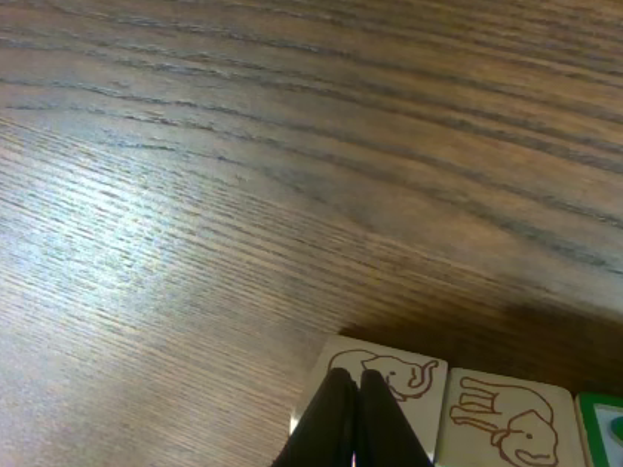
**Are my finger tips less than 2 centimetres off from the elephant-topped block near <509, 436>?**
no

